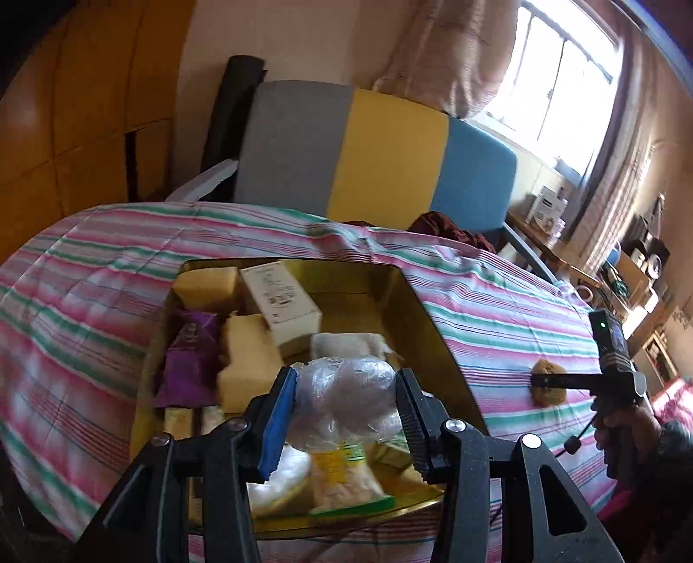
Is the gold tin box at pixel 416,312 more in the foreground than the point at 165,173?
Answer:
yes
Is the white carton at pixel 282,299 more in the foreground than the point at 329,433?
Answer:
no
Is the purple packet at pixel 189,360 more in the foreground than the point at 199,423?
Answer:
no
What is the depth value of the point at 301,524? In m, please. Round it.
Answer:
0.14 meters
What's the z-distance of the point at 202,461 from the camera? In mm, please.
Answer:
62 millimeters
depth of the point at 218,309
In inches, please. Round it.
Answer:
10 inches
